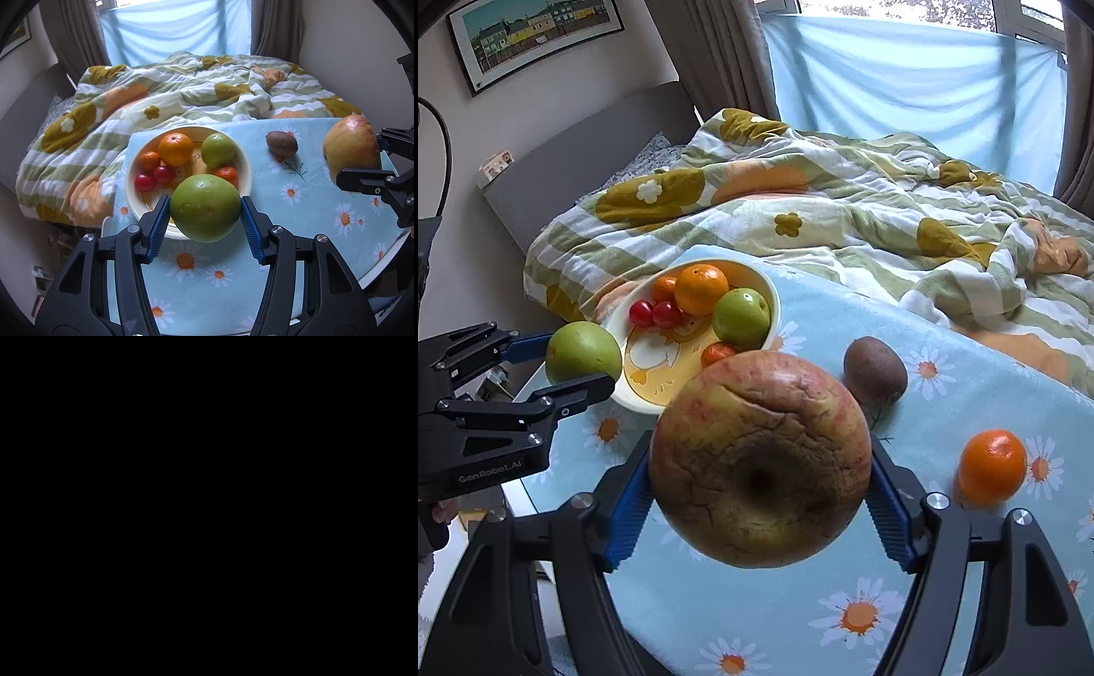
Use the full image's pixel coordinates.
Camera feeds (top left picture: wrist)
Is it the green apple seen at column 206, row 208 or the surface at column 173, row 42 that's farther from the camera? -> The surface at column 173, row 42
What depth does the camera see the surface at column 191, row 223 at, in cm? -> 9.2 centimeters
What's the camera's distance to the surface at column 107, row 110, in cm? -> 62.2 centimeters
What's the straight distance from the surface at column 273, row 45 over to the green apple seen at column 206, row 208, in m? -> 1.544 meters
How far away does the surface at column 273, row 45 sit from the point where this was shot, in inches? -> 42.0 inches
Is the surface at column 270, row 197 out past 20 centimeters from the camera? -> Yep
